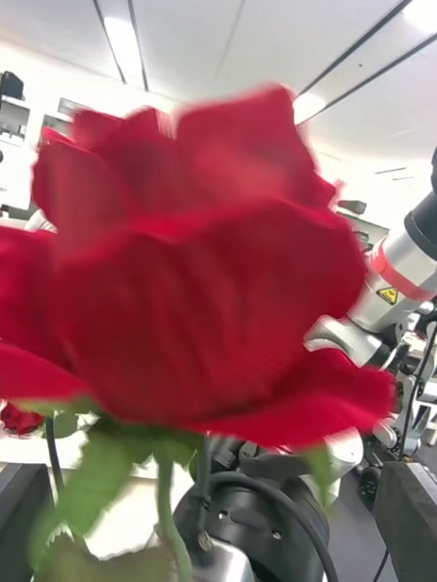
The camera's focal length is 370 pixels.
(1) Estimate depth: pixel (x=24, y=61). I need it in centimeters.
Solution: 466
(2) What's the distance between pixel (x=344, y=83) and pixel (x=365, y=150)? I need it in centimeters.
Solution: 145
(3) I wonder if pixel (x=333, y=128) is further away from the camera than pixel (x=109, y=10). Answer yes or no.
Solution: Yes
